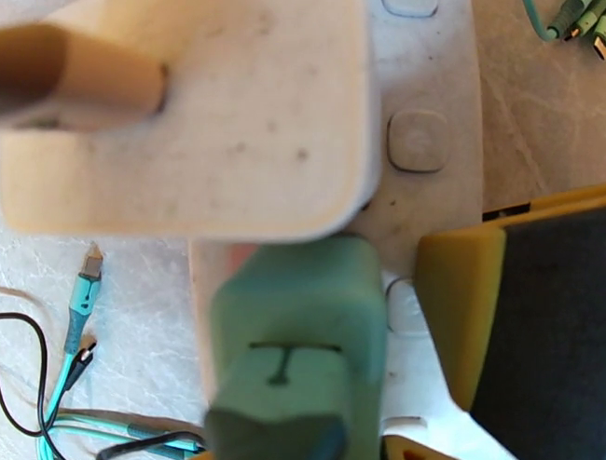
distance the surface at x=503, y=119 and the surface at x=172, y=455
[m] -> About 0.19 m.
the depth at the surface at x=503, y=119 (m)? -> Looks like 0.12 m.
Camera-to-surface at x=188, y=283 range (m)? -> Around 0.13 m.
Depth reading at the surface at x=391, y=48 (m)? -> Close to 0.09 m.
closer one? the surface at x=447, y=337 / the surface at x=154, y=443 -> Closer: the surface at x=447, y=337
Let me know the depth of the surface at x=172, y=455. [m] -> Roughly 0.14 m from the viewpoint.
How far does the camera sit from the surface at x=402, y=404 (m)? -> Around 0.10 m.
